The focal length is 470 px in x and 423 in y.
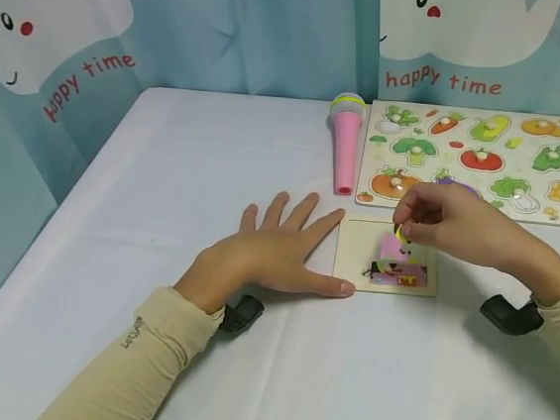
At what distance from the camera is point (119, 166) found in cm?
64.6

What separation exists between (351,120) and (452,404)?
1.311 feet

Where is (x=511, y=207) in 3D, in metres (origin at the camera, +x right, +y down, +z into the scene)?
(0.279, -0.002, 0.537)

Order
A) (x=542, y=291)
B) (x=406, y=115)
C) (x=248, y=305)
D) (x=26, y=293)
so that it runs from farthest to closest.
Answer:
(x=406, y=115) → (x=26, y=293) → (x=248, y=305) → (x=542, y=291)

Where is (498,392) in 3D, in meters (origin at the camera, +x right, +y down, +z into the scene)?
(0.196, 0.183, 0.408)

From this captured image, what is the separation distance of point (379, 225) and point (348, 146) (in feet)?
0.442

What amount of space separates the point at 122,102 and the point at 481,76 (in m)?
0.556

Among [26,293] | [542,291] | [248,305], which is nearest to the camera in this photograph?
[542,291]

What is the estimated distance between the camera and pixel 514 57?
0.574 metres

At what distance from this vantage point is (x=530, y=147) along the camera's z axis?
0.602 m

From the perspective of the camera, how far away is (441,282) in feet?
1.594

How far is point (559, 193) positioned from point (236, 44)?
1.603 ft

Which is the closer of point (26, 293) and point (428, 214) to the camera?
point (428, 214)

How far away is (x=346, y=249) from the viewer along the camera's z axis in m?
0.528

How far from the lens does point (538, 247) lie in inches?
14.06

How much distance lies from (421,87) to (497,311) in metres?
0.408

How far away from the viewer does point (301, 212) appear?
54.9 cm

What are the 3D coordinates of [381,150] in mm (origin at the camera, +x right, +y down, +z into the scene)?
(139, -90, 628)

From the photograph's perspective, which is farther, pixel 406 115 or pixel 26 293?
pixel 406 115

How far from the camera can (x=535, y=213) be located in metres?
0.528

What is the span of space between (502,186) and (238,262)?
0.350 m

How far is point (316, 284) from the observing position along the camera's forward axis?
0.479 metres

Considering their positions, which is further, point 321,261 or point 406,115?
point 406,115
